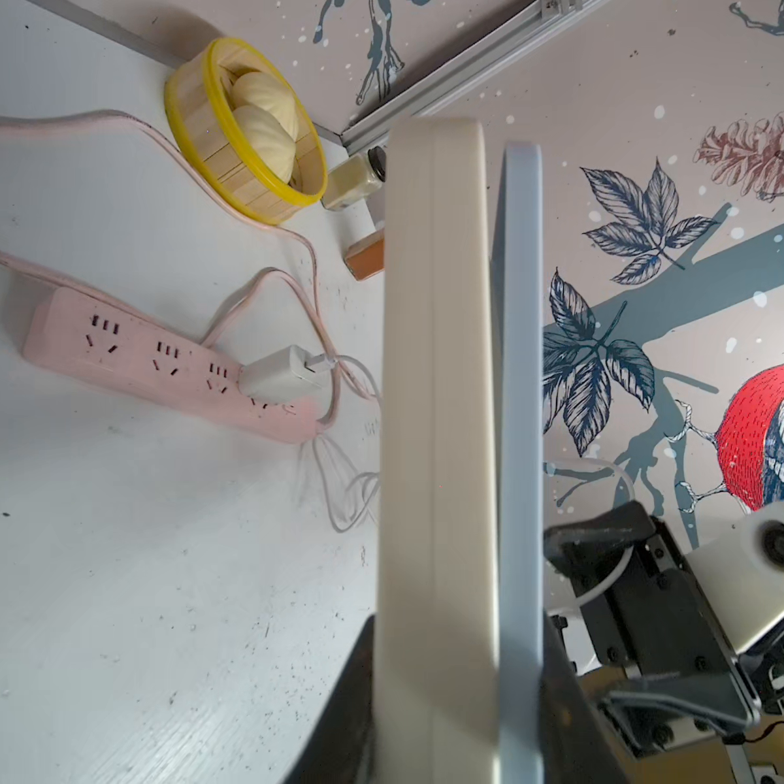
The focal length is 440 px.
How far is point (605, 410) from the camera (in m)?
0.811
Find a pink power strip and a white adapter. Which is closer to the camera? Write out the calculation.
Pink power strip: at (88, 341), depth ≈ 27.7 cm
White adapter: at (284, 377), depth ≈ 36.1 cm
Comparison: 27.7 < 36.1
Answer: pink power strip
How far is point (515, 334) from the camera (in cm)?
8.2
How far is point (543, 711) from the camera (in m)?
0.072
